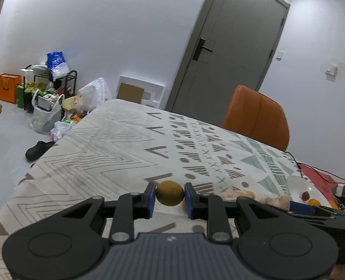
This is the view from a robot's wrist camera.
viewer distance to point (147, 222):
18.2 centimeters
viewer distance to point (141, 26):
130.9 centimeters
viewer distance to the round yellow-brown fruit located at (170, 195):
12.8 centimeters
